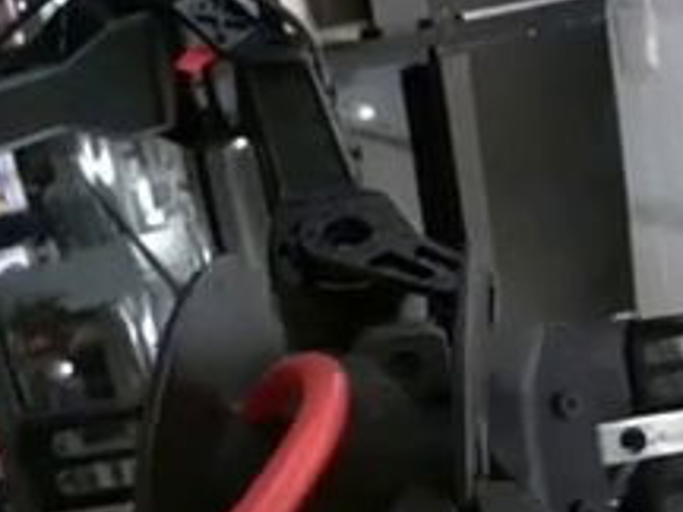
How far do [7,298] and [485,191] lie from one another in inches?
66.61

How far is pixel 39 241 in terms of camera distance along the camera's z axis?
3518 millimetres

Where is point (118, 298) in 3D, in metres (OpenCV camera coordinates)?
(-0.802, 0.159, 3.684)

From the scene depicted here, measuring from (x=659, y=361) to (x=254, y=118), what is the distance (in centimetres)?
26.8

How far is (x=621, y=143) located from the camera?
3675mm

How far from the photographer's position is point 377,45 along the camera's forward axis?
335.4 centimetres

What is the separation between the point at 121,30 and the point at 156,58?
0.98 inches

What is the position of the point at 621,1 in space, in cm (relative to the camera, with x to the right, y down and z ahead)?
(94.0, -84.8, 351.3)

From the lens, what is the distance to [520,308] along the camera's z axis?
3.673m

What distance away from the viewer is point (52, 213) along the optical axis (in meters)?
3.504

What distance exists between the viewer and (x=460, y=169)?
349.2 cm

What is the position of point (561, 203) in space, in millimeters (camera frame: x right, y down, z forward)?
(774, -178, 3639)

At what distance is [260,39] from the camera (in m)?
0.513

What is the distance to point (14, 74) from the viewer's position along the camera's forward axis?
0.511 meters

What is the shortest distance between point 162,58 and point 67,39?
0.049m

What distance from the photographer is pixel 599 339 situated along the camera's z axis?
23.7 centimetres

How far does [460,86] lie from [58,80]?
9.913 ft
